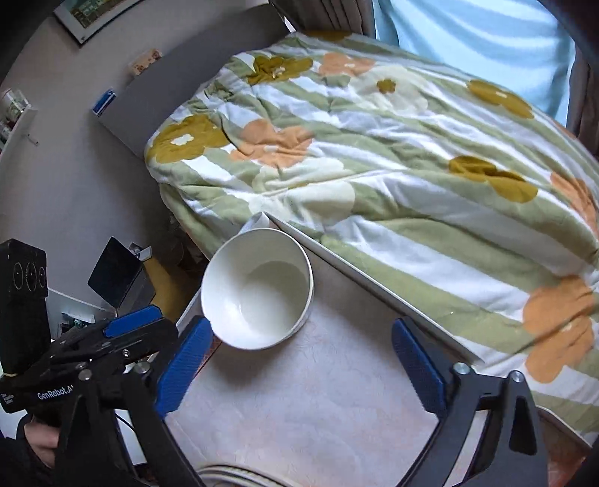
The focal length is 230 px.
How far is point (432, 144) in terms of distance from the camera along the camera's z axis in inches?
17.52

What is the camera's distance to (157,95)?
25.49 inches

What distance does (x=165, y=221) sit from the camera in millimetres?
1050

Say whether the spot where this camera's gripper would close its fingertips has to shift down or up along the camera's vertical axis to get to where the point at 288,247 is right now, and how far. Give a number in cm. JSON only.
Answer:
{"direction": "up", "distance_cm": 4.4}

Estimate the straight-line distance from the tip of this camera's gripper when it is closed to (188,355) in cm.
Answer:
6.7

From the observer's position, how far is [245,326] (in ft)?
0.758

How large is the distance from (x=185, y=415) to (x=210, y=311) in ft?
0.538

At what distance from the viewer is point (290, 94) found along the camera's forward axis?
654mm

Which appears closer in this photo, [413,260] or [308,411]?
[308,411]

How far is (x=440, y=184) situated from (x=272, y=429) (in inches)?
18.45

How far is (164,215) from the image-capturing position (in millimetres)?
1031

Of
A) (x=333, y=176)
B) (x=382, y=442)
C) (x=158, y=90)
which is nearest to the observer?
(x=382, y=442)

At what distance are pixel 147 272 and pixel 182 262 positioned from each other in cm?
33.9

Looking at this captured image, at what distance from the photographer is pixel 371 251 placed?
0.407m

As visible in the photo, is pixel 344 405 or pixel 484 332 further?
pixel 484 332

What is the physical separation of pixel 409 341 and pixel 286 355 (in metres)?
0.149

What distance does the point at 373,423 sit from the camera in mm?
159

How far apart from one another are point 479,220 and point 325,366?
385 mm

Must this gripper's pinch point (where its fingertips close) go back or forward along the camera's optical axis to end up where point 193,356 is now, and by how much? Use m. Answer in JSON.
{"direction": "back", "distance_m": 0.038}

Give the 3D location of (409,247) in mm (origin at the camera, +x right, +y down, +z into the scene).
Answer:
(196, -15, 385)

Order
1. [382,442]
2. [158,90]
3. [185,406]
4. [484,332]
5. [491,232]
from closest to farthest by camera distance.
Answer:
[382,442] → [185,406] → [484,332] → [491,232] → [158,90]

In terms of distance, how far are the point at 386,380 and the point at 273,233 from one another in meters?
0.174

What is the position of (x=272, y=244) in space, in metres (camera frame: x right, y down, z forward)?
(-0.029, -0.011, 0.235)

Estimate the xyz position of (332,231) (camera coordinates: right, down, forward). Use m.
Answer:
(0.065, -0.048, 0.459)

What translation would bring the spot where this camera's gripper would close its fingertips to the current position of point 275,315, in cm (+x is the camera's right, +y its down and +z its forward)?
(-2.7, 2.6, 10.3)

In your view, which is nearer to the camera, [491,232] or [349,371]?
[349,371]

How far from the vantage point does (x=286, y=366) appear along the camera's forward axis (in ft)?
0.680
